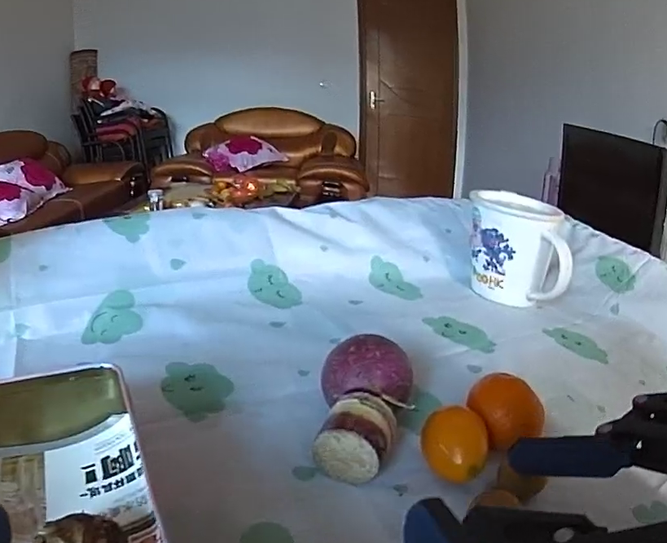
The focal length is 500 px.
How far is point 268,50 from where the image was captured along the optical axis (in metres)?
4.058

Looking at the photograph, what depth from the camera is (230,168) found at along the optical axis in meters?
3.423

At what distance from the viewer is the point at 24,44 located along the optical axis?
3184 millimetres

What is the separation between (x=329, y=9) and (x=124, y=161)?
2213mm

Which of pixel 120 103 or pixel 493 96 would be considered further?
pixel 120 103

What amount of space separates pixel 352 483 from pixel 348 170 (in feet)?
11.111

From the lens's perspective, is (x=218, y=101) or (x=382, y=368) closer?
(x=382, y=368)

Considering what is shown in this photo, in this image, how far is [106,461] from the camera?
0.214 meters

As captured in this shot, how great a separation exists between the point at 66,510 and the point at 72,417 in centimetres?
5.7

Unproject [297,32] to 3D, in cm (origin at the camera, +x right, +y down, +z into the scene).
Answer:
(-19.2, -210.0, 402.0)

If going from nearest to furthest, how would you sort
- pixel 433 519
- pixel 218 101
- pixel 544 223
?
pixel 433 519 < pixel 544 223 < pixel 218 101

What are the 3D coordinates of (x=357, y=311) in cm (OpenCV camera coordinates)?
(2.0, 3.4, 42.5)

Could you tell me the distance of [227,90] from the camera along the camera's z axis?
4158 millimetres

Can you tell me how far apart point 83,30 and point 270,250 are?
4.695 m

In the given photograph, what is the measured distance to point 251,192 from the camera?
2.185m

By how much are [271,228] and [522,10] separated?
10.198ft

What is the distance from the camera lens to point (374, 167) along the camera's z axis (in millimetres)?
4400

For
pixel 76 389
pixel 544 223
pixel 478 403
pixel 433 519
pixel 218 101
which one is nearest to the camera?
pixel 433 519

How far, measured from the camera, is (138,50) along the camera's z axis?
158.05 inches

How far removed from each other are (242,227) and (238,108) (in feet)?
13.276

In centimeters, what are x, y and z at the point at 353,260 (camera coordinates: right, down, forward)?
(2.0, -1.1, 49.6)

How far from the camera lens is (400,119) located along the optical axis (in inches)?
168.34

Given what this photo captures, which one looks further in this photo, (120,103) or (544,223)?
(120,103)
